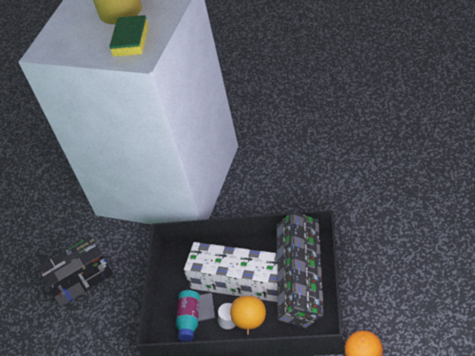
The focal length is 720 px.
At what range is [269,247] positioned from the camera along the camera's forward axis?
5.214ft

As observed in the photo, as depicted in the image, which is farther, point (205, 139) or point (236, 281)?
point (205, 139)

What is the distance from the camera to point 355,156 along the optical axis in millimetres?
1725

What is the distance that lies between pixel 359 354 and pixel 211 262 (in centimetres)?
36.0

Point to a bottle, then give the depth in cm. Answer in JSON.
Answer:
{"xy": [187, 314], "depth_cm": 145.5}

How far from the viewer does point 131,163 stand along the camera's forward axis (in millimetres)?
1520

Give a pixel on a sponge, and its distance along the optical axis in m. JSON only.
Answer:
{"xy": [129, 35], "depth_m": 1.326}

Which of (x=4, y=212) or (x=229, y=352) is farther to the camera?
(x=4, y=212)

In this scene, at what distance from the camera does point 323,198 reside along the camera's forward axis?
5.441 ft

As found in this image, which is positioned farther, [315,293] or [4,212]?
[4,212]

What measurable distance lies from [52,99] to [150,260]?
1.299ft

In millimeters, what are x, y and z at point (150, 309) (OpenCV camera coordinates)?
(-183, 277, 1503)

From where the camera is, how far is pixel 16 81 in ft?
6.97

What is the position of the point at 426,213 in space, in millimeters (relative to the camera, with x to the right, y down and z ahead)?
(419, 78, 1586)

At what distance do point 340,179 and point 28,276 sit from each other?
758 millimetres

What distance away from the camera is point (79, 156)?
156.0 centimetres

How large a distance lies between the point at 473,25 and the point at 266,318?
41.09 inches

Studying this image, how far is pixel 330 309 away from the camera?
1.47 metres

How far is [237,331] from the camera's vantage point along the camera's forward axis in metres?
1.47
